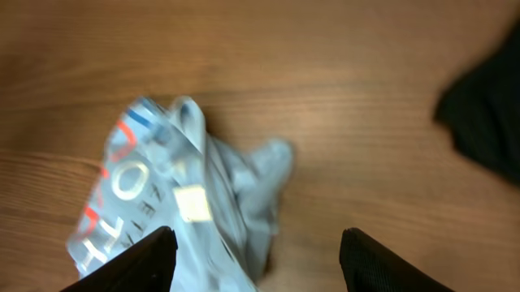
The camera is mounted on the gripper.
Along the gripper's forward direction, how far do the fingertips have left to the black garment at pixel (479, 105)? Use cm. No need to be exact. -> 16 cm
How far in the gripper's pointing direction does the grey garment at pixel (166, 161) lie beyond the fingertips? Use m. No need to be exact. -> 0.14 m
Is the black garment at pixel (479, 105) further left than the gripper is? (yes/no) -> No
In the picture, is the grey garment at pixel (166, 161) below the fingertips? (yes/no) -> No
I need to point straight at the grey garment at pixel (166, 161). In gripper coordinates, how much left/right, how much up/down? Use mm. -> Left: 82 mm, then down: 40 mm
